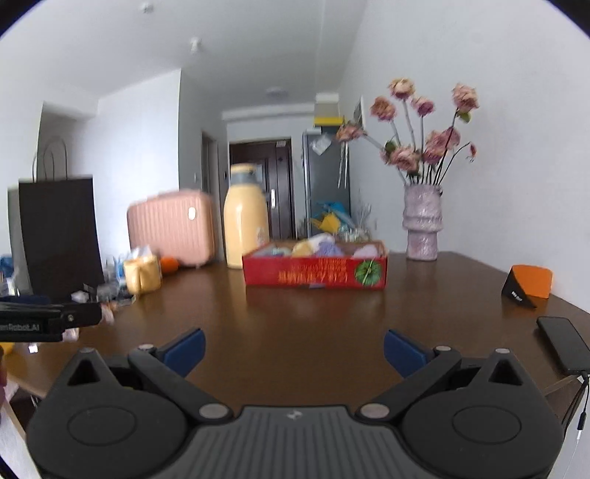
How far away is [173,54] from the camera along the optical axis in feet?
6.87

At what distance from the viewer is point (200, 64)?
96.76 inches

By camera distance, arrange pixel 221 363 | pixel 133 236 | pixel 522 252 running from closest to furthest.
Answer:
pixel 221 363 < pixel 522 252 < pixel 133 236

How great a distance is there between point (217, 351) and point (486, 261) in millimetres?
824

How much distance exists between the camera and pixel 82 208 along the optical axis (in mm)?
560

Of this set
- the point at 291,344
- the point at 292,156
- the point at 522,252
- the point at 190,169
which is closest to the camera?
the point at 291,344

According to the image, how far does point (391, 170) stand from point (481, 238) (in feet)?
3.49

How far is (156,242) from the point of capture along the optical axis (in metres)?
0.82

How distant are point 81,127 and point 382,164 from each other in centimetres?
392.2

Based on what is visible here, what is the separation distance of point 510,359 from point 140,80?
3924 millimetres

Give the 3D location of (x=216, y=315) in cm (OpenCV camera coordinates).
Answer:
(-14.4, 9.2, 47.5)

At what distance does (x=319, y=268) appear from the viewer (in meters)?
0.59

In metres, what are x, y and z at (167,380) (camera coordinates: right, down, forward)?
(-0.039, 0.035, 0.072)

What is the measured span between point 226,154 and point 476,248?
4733mm

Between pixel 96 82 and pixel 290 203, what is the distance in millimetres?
3882

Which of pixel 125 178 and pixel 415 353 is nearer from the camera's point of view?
pixel 415 353

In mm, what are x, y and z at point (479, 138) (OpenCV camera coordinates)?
(597, -412, 682)

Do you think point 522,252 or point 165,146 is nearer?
point 522,252

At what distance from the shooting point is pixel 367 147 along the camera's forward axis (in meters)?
2.24

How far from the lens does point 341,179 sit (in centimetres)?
326.5

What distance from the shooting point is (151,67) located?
2229 millimetres

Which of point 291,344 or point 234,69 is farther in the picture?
point 234,69

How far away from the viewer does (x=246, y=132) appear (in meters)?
4.70
